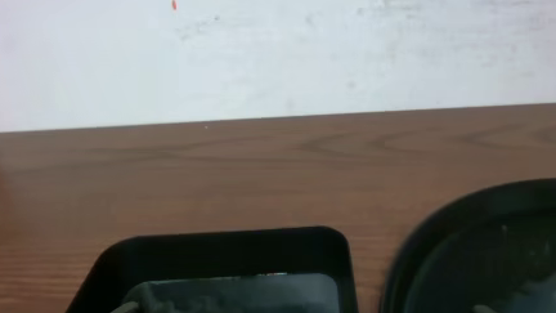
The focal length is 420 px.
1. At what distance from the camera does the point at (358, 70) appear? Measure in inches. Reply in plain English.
From the viewpoint of this photo, the point at (358, 70) is 22.6 inches away.
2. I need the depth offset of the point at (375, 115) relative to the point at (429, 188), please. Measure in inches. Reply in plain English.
With the point at (429, 188) set to zero depth, the point at (375, 115) sits at 7.0 inches.
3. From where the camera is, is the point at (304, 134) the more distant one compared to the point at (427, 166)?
Yes
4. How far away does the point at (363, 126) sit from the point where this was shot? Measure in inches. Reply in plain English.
Relative to the camera, the point at (363, 126) sits at a depth of 22.5 inches.
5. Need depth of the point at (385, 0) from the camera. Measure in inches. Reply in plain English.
The estimated depth of the point at (385, 0) from the camera is 20.8 inches.
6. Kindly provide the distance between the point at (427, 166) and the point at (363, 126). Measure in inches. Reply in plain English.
Measured in 3D, the distance from the point at (427, 166) to the point at (363, 126) is 5.2 inches.
